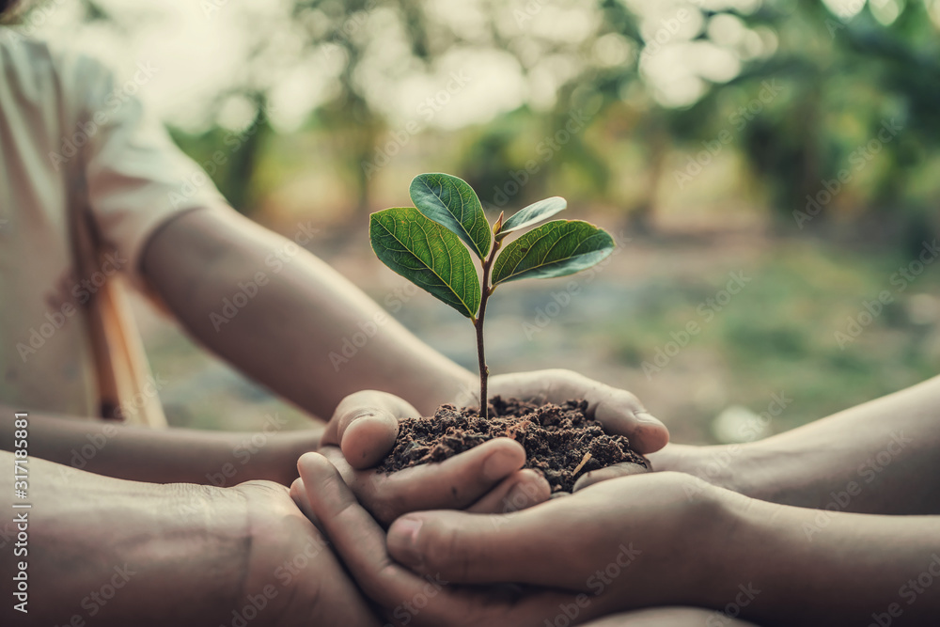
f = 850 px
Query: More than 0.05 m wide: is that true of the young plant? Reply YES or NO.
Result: YES
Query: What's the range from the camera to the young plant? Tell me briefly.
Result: Estimated at 0.312 m.
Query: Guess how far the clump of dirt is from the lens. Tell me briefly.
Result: The clump of dirt sits about 0.312 m away.
